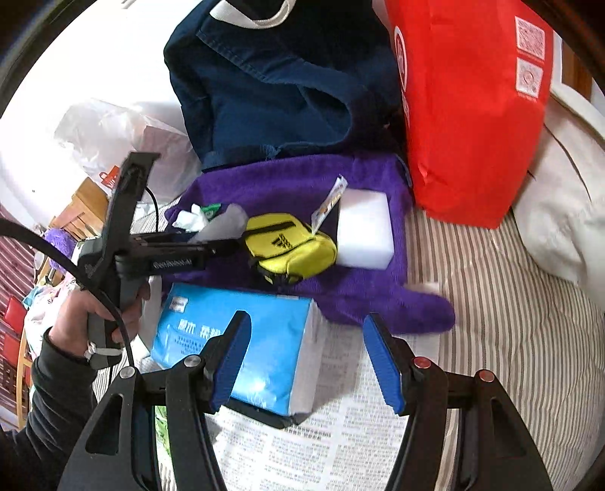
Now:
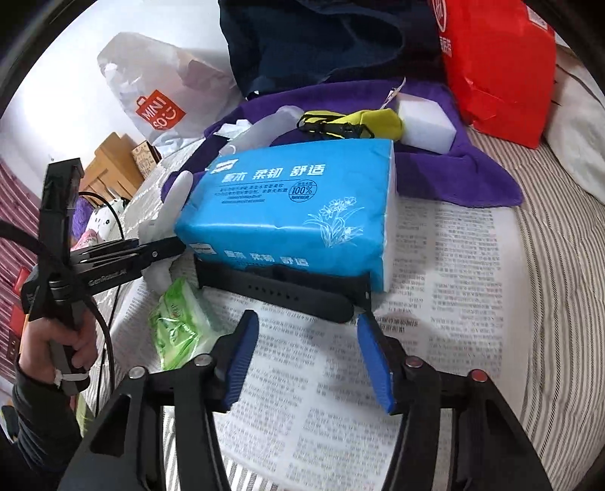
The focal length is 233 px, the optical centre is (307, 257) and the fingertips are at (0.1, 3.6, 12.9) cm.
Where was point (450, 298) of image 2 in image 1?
[359, 419]
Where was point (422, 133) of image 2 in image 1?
[359, 253]
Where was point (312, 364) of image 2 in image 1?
[261, 452]
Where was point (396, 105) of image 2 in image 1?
[335, 220]
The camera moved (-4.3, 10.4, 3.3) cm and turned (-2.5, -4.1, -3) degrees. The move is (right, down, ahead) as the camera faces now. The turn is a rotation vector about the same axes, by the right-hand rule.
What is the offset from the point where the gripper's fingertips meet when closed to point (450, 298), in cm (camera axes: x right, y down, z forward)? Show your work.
Match in image 1: (359, 419)
Lens distortion: too large to triangulate
Estimated depth ≈ 12.4 cm
Right of the camera ≈ 8.9 cm
Down from the camera ≈ 2.6 cm
From the fingertips = (right, down, depth) − fingertips = (8.9, 2.6, 12.4) − (0.1, 3.6, 12.9) = (8.8, -1.0, -0.5) cm
Is that point where the fingertips would close? no
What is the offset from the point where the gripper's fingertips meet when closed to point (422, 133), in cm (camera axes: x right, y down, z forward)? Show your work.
Match in image 1: (359, 253)
Lens distortion: too large to triangulate
Estimated depth ≈ 16.8 cm
Right of the camera ≈ 10.3 cm
Down from the camera ≈ -11.1 cm
From the fingertips = (right, down, depth) − fingertips = (10.3, -11.1, 16.8) − (0.1, 3.6, 12.9) = (10.2, -14.7, 3.9) cm
Is that point where the fingertips would close? no
